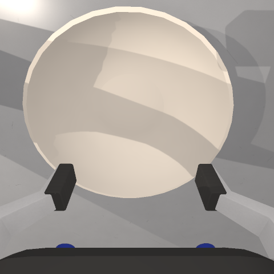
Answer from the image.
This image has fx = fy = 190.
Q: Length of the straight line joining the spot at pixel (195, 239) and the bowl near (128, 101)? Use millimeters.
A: approx. 310 millimeters
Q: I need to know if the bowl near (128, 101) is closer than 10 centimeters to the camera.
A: no
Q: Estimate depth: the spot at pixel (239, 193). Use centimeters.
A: approx. 29.5 centimeters
